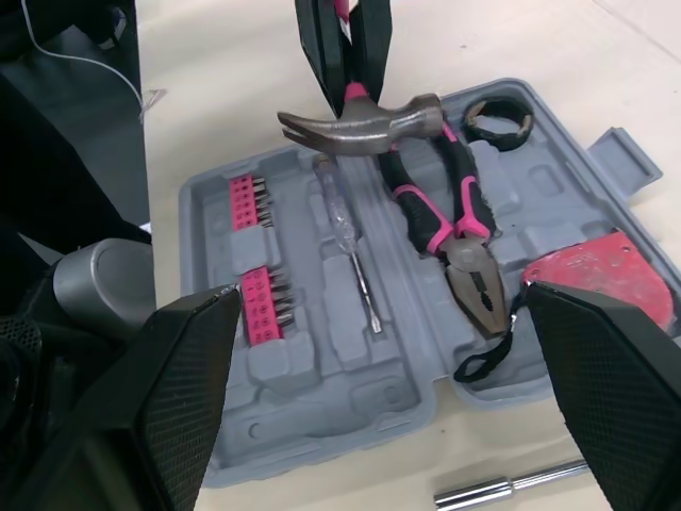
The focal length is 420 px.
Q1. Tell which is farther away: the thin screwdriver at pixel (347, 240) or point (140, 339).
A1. I think the thin screwdriver at pixel (347, 240).

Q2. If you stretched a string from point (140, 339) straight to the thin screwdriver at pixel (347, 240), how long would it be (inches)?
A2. ~7.2 inches

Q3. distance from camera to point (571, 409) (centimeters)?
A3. Close to 8.3 centimeters.

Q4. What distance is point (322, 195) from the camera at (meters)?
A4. That's 0.273 meters.

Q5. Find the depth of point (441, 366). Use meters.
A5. Depth: 0.198 meters.

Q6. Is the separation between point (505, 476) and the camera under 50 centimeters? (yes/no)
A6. yes

